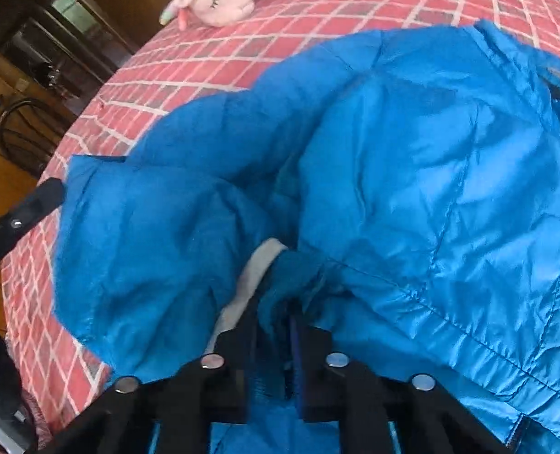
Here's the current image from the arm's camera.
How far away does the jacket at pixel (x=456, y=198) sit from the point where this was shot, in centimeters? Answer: 10.9 centimeters
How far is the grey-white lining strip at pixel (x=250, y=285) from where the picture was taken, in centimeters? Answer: 11.7 centimeters
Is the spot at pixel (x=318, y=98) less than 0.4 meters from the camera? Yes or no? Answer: Yes
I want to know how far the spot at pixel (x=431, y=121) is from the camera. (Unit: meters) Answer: 0.118 meters
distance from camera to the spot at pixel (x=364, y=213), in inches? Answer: 4.9 inches
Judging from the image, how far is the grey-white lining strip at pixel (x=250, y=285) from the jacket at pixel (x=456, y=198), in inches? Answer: 3.9 inches
